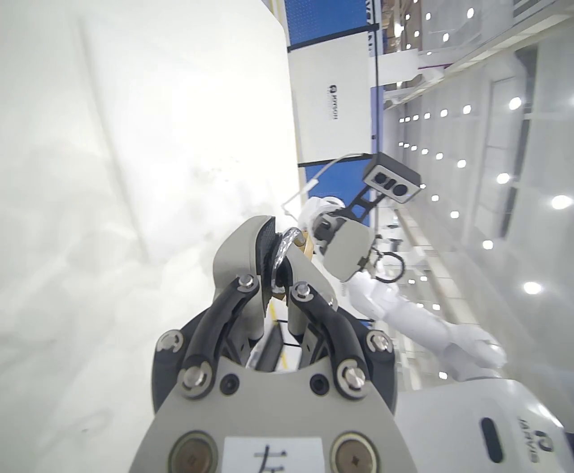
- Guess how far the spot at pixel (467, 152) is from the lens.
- 682.0 cm
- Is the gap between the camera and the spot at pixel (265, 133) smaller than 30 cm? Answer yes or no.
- no
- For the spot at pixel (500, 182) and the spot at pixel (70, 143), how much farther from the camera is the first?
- 615.1 cm
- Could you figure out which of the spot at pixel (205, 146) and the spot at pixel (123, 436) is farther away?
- the spot at pixel (205, 146)
